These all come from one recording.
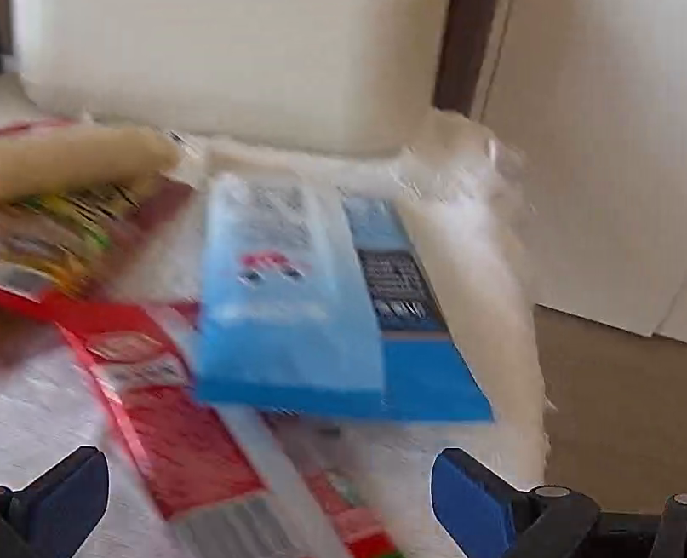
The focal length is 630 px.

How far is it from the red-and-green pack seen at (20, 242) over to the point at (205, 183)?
10.0 centimeters.
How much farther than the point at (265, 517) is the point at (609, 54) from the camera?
64.0 centimeters.
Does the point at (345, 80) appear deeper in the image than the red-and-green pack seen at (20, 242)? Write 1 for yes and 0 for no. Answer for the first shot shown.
1
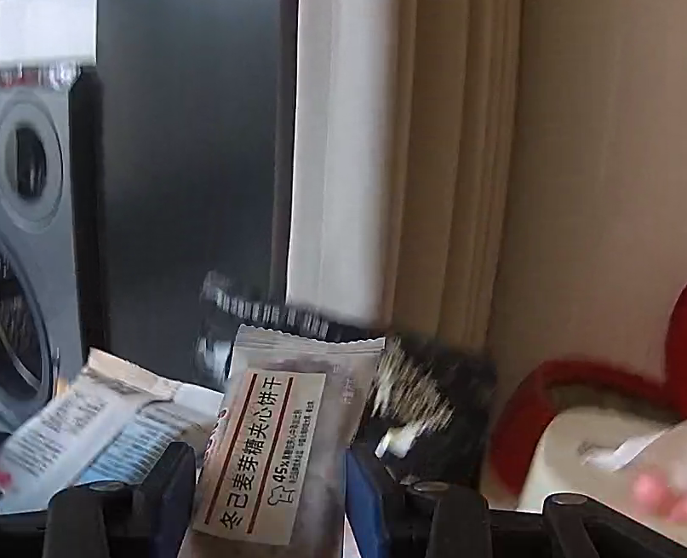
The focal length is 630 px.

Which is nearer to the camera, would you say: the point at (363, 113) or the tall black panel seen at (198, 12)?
The point at (363, 113).
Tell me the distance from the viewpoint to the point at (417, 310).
60.1 centimeters.
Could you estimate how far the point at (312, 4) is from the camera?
46.4 centimeters.
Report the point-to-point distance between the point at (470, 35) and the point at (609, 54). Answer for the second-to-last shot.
21.4 centimeters.
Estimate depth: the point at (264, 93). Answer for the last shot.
53.5 centimeters.
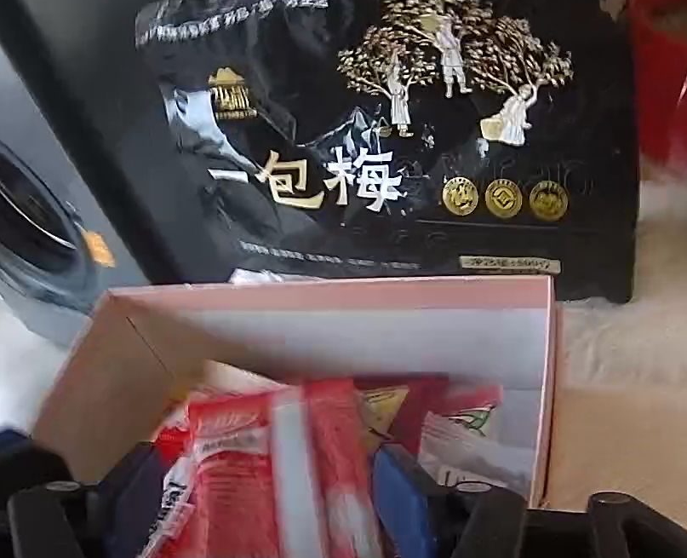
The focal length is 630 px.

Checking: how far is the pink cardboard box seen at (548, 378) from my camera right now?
18.4 centimeters.
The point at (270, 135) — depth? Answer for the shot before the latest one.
54.2 centimeters.
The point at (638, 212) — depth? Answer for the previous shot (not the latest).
70.4 centimeters.
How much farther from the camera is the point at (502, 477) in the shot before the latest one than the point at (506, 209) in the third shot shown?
26.6 centimeters.
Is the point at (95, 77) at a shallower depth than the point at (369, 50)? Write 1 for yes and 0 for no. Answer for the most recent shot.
0
